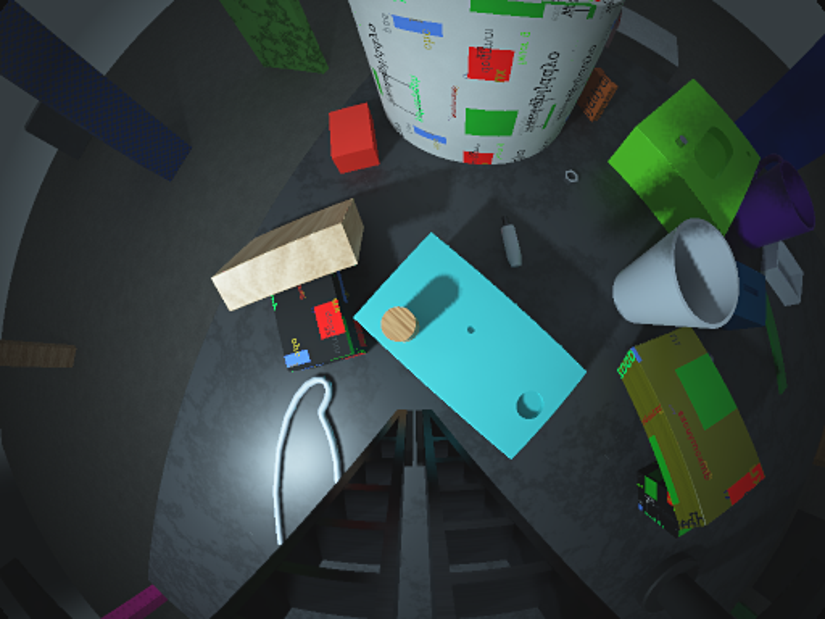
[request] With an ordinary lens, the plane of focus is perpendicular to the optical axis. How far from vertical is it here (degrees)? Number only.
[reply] 81
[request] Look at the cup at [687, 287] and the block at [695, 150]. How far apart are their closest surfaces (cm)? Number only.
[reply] 5.2
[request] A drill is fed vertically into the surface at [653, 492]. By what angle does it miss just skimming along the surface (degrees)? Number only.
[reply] 0
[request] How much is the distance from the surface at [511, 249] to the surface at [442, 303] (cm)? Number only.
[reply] 9.2
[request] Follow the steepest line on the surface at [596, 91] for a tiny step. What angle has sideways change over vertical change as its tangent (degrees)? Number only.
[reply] 0
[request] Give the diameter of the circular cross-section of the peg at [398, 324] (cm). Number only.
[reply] 2.0
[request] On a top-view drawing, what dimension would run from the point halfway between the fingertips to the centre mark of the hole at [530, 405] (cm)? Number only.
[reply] 6.9
